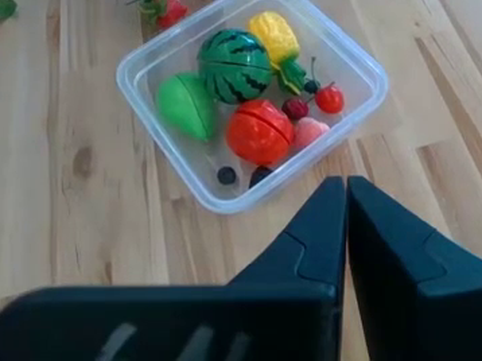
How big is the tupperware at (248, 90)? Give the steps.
True size ≈ 20.0 cm
Endpoints: (164, 150), (338, 27)
Size in the image = √((338 − 164)² + (150 − 27)²) = 213 px
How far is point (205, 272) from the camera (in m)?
0.34
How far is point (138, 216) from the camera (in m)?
0.37
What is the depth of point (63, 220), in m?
0.37
